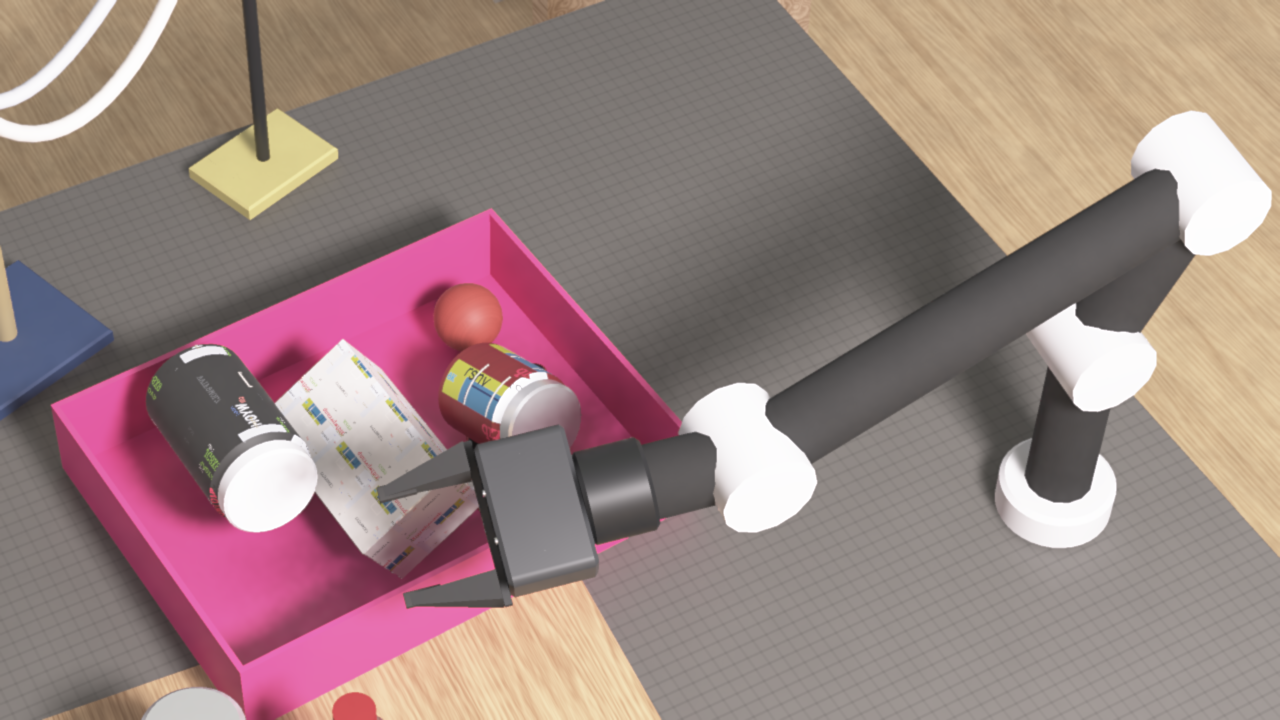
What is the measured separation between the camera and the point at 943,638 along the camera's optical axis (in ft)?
6.937

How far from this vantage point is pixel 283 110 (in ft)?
12.297

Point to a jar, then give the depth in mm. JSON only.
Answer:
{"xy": [504, 396], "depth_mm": 2127}

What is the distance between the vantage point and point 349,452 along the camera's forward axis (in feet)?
6.942

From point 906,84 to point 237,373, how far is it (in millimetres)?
1879

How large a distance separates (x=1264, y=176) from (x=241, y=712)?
2.181 metres

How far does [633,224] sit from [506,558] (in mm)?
593

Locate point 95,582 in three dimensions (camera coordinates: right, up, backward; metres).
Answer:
(-0.415, -0.170, -2.122)

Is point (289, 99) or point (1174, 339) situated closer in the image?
point (1174, 339)

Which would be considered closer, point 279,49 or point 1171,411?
point 1171,411

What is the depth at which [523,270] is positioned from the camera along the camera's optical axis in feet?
7.489

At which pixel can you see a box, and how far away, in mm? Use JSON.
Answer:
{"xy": [370, 453], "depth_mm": 2108}

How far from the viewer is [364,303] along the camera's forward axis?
2275 millimetres

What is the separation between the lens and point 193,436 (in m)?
2.078

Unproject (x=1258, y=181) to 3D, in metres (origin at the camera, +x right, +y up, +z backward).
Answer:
(0.431, 0.124, -1.938)

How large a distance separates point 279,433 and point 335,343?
234 mm

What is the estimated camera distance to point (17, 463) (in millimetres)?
2197

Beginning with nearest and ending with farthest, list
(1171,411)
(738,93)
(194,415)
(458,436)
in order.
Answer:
(194,415) → (458,436) → (738,93) → (1171,411)

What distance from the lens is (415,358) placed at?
7.485 feet
